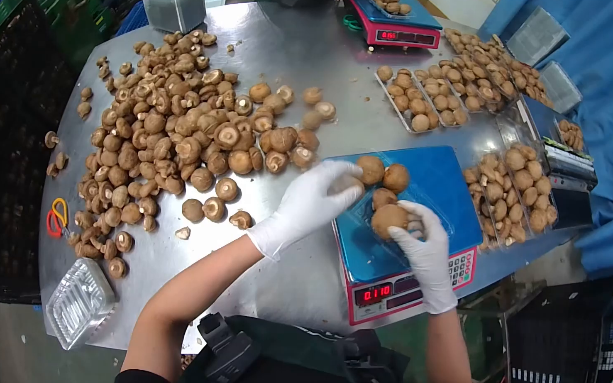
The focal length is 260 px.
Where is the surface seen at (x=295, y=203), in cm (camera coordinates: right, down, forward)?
(-1.3, 1.5, 31.3)

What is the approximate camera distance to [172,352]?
0.731 feet

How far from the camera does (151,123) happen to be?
0.453 meters

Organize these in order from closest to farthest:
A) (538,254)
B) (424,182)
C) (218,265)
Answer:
(218,265) < (424,182) < (538,254)

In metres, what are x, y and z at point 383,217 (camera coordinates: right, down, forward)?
(0.106, 0.036, 0.338)

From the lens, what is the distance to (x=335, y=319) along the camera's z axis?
45.5 centimetres

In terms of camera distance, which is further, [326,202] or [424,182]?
[424,182]

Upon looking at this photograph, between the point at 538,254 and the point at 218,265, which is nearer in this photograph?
the point at 218,265

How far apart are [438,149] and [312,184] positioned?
0.315 m

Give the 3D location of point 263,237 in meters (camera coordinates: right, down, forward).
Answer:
(-0.051, 0.054, 0.298)

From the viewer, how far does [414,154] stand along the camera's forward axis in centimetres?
46.1

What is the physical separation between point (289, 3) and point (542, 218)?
984 millimetres

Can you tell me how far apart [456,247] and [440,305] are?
0.528ft

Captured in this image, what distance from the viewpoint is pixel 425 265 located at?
1.003 ft

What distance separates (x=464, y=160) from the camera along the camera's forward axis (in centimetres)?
58.0

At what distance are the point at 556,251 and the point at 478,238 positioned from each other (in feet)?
3.293

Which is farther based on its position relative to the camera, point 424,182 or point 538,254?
point 538,254

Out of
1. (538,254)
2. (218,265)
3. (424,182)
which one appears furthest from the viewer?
(538,254)

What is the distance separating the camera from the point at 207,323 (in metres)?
0.252

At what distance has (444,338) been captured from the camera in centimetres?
28.6

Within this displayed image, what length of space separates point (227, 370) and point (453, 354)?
30.8 centimetres

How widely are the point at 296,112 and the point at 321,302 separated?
17.31 inches

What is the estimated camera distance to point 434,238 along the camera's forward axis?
1.019ft
